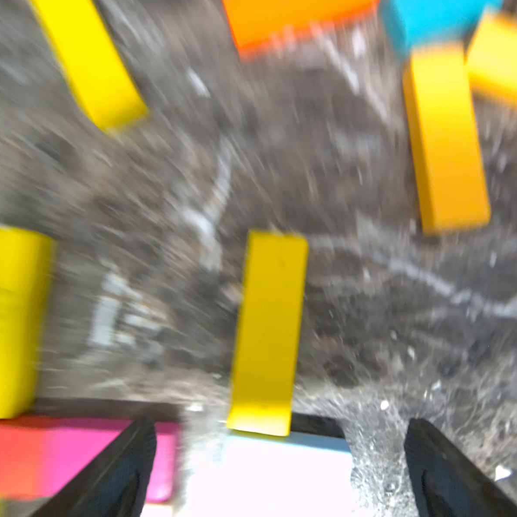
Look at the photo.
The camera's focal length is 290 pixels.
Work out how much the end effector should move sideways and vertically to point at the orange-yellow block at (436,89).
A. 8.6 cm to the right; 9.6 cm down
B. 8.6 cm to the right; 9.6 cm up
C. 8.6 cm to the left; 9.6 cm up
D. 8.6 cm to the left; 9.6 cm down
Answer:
B
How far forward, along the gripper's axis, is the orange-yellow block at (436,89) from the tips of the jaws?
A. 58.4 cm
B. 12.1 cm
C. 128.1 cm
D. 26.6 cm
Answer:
B
